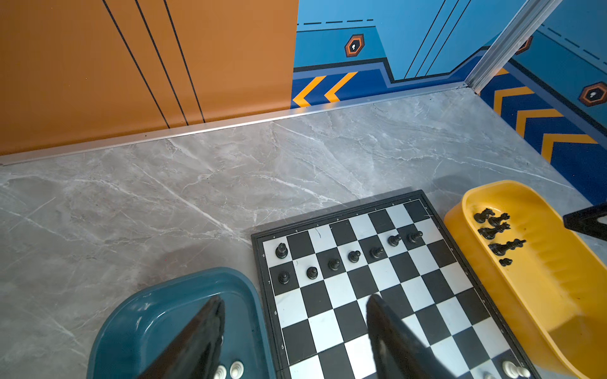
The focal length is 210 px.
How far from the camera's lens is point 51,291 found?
280 mm

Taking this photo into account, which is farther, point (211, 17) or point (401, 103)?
point (401, 103)

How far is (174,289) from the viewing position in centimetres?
25.1

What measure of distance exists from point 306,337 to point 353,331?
6.1 centimetres

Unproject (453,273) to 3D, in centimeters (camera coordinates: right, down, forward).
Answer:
(23.8, 12.5, 32.1)

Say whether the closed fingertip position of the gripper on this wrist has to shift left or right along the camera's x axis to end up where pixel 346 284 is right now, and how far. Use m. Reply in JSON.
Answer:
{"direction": "right", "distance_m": 0.072}

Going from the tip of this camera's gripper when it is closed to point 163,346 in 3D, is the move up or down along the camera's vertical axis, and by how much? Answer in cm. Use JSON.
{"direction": "down", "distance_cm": 13.3}

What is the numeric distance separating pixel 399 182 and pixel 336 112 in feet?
0.684

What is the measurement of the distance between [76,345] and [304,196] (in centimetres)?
34.9

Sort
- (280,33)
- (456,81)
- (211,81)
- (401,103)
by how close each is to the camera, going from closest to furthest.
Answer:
(280,33), (211,81), (401,103), (456,81)

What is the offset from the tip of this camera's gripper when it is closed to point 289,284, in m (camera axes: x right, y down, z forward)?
(-0.009, 0.076, 0.198)

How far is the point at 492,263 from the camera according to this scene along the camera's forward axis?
297 mm

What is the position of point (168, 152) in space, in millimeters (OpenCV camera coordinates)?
(-244, -59, 405)

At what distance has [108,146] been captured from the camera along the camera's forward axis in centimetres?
39.9

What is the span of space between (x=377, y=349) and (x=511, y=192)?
0.456 m

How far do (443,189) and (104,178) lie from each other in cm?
62.5

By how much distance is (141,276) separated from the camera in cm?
29.9

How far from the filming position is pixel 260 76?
1.435ft

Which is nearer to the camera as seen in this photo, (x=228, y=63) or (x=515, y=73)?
(x=228, y=63)

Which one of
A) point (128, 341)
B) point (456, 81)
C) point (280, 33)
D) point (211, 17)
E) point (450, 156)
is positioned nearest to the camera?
point (128, 341)

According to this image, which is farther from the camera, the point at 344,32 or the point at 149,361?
the point at 344,32

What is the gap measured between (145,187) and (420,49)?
0.662 m

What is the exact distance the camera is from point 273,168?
410mm

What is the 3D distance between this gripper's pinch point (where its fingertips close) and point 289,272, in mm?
216

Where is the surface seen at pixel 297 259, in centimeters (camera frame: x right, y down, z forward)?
(0.2, 10.0, 31.0)

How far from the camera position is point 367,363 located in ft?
0.844

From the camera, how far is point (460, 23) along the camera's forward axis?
0.495 meters
